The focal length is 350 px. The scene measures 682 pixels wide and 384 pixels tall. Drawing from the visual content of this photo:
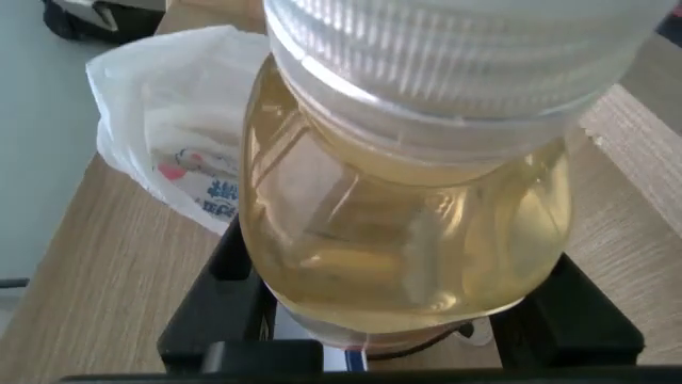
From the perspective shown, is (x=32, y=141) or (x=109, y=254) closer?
(x=109, y=254)

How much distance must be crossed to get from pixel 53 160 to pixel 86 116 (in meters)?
0.24

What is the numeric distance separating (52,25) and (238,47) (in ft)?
5.72

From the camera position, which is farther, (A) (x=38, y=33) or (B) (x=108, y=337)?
(A) (x=38, y=33)

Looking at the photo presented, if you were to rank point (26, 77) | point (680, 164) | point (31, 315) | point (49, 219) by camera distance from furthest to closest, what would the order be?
point (26, 77) → point (49, 219) → point (31, 315) → point (680, 164)

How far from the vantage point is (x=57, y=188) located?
1096 mm

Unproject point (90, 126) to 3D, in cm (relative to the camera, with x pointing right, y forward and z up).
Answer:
(-92.7, 127.7, 23.7)

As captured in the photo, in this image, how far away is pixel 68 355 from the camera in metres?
0.24

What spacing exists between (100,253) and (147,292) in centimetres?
5.6

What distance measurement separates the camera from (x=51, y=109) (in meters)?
1.26

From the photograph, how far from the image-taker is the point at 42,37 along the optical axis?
147.9cm

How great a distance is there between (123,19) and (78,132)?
62.6cm

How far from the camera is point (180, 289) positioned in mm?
296

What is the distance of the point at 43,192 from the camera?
1066mm

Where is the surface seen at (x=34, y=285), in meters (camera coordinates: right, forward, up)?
(-0.234, 0.263, -0.073)

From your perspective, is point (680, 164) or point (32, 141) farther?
point (32, 141)

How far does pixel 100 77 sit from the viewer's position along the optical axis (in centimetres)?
31.7

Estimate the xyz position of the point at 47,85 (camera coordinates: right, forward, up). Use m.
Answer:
(-1.122, 1.320, 0.400)

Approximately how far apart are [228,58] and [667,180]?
13.82 inches

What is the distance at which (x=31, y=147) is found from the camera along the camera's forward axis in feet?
3.74

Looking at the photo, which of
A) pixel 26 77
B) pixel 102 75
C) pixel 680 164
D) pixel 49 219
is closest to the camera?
pixel 680 164

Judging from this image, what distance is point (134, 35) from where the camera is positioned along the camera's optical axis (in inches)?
62.02

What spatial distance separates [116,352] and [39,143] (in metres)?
1.27
